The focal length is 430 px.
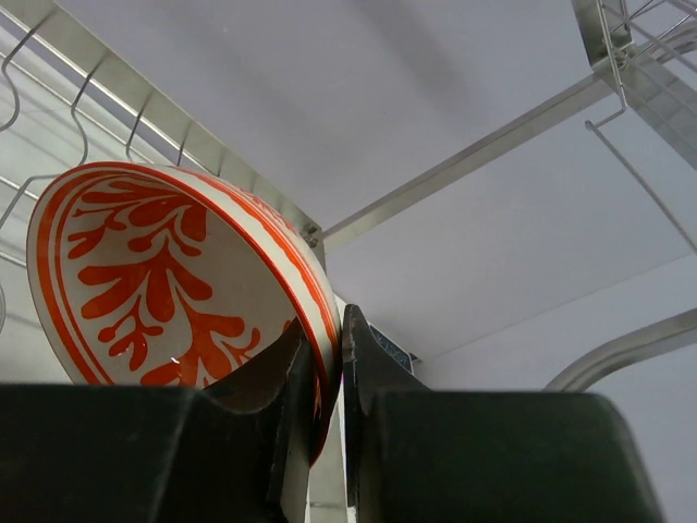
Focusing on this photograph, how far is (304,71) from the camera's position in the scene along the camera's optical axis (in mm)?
368

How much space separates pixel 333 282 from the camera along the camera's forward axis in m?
0.547

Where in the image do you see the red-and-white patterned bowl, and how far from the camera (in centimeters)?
(163, 272), 16.7 centimeters

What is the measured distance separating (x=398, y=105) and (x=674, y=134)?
21.6 cm

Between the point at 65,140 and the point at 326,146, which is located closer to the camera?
the point at 65,140

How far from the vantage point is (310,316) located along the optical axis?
0.113 metres

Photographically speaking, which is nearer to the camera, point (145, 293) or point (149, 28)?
point (145, 293)

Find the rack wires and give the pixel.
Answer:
[622, 85]

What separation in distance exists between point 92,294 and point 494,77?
36.6cm

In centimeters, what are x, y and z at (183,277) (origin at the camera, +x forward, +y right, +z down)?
(16.7, -6.5, 0.4)

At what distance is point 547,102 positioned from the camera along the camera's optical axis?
1.084 feet

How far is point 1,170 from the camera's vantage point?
264 millimetres

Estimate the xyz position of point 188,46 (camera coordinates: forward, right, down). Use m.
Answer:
(0.350, -0.133, -0.184)

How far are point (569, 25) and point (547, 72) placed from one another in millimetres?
39

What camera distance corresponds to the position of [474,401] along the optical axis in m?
0.034

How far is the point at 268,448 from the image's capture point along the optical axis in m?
0.062

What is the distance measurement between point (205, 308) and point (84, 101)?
27.0 cm

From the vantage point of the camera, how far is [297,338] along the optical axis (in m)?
0.110
